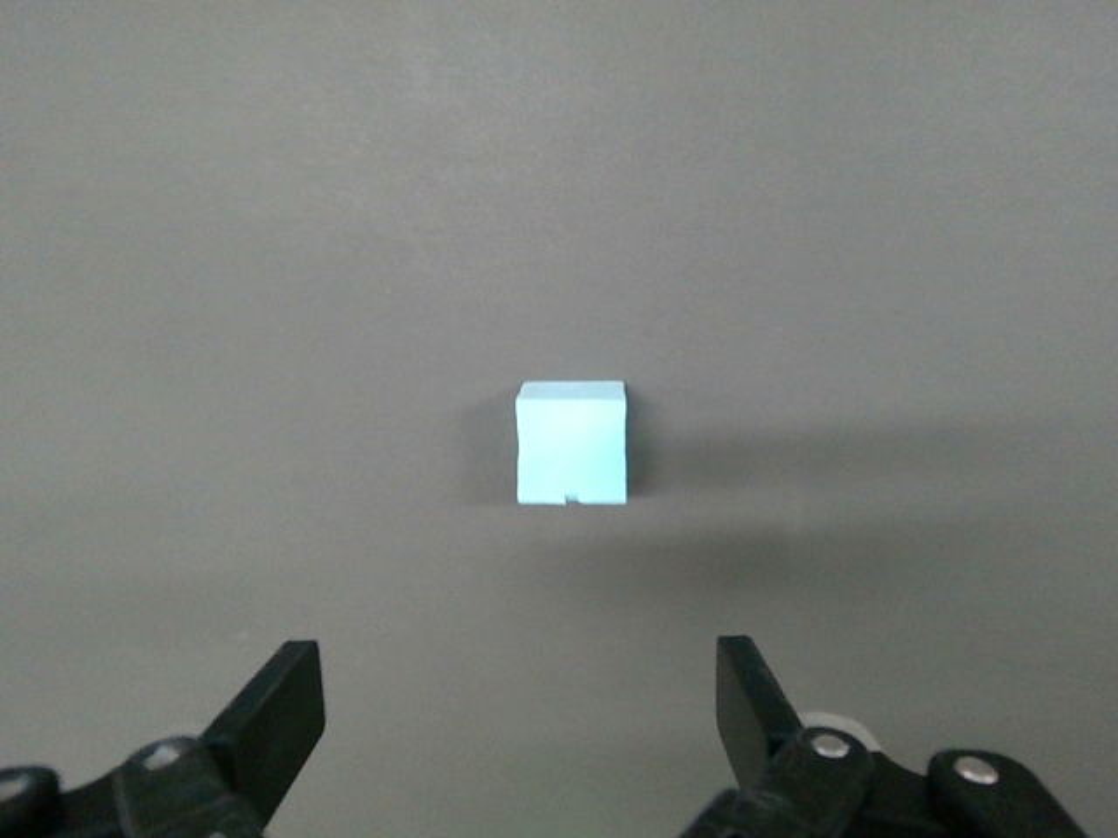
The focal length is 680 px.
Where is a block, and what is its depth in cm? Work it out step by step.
Pixel: (568, 419)
Edge pixels: (519, 442), (624, 442)
Size in the image = 624 − 519 = 105 px
True size ≈ 5.5 cm
Distance from the camera = focal length × true size / size in the image = 680 × 5.5 / 105 = 35.6 cm
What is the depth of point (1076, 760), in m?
0.463
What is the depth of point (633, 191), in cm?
39.5
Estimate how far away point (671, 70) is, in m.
0.380
